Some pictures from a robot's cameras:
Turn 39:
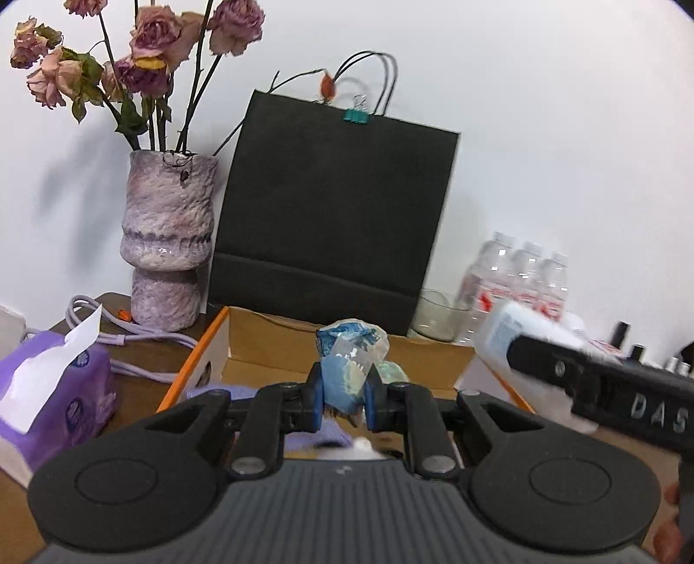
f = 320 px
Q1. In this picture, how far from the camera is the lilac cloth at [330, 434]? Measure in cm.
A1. Around 23.7 centimetres.

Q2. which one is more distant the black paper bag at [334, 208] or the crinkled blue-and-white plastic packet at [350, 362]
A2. The black paper bag.

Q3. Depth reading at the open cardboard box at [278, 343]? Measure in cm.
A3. Around 38.0 centimetres.

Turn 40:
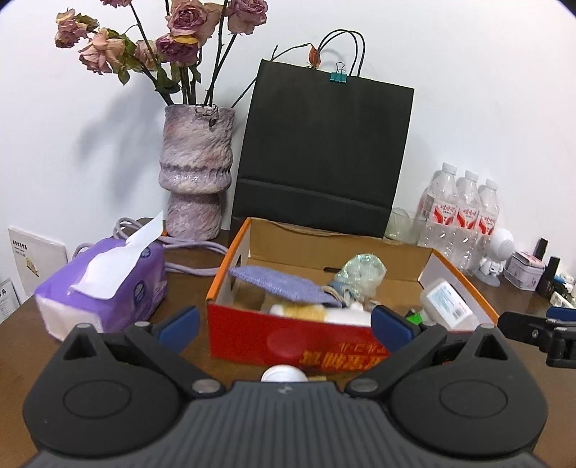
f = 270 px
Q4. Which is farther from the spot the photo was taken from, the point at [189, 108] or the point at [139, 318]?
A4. The point at [189, 108].

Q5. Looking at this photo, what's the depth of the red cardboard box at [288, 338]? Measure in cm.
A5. Around 22.0 centimetres.

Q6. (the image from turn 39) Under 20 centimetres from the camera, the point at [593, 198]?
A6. Nope.

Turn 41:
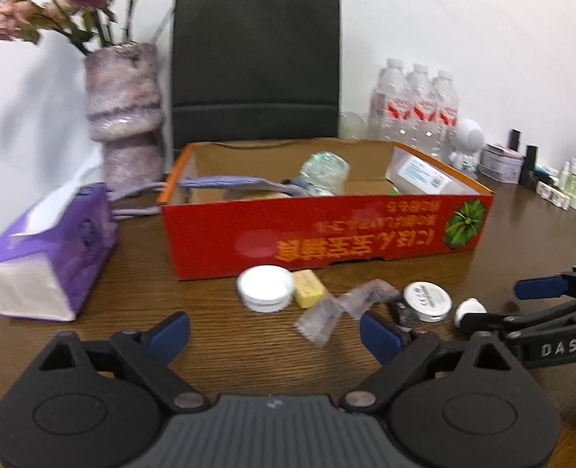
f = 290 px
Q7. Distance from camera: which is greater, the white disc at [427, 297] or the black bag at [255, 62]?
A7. The black bag.

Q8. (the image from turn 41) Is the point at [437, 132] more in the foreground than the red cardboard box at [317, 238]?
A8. Nope.

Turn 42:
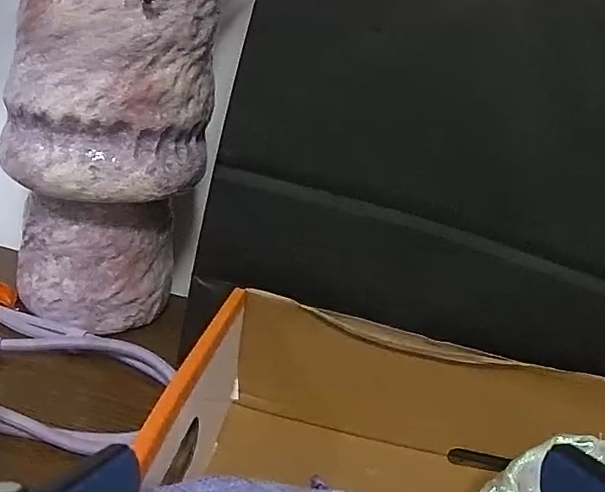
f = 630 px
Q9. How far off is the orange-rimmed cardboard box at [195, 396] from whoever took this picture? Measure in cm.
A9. Around 25.3 centimetres.

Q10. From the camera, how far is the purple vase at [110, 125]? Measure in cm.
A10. Around 32.5 centimetres.

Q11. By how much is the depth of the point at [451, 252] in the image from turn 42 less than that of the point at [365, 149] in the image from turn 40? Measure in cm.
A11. 6.4 centimetres.

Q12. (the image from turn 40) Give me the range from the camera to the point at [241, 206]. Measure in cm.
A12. Around 42.8 centimetres.

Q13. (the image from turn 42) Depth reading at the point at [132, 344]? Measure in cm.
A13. Around 35.4 centimetres.

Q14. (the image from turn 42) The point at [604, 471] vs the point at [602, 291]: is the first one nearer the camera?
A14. Yep.

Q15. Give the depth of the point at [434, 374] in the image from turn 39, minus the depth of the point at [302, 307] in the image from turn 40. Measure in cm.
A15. 16.7 centimetres.

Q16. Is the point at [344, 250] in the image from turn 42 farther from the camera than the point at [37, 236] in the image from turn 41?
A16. Yep.

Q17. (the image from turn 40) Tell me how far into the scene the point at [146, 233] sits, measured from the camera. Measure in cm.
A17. Around 26.0 centimetres.

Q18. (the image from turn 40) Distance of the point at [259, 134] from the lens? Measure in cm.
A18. Around 39.2 centimetres.

